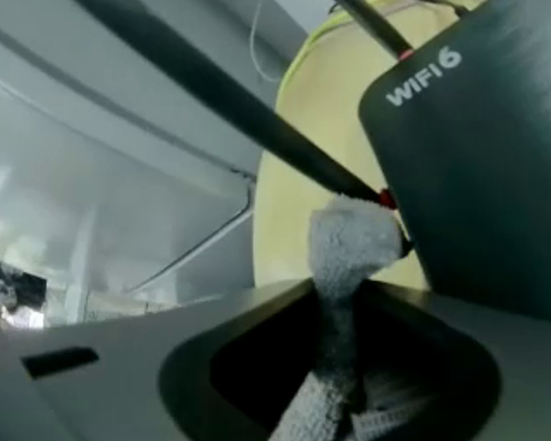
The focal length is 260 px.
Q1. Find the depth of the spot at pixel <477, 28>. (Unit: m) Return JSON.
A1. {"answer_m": 0.072}

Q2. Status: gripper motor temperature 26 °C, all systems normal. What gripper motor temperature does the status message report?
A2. The gripper motor temperature is reported as 26 °C.

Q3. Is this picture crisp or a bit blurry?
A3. A bit blurry

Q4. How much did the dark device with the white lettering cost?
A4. I can't tell its price from the photo.

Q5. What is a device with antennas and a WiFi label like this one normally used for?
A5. Providing a wireless internet connection

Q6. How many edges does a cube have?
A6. A cube has twelve edges.

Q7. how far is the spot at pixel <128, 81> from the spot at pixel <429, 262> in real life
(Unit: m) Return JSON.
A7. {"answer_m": 0.310}

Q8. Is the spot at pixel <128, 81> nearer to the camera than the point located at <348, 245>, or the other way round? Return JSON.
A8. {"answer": "point located at <348, 245>"}

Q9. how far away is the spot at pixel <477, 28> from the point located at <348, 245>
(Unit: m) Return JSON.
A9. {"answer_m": 0.117}

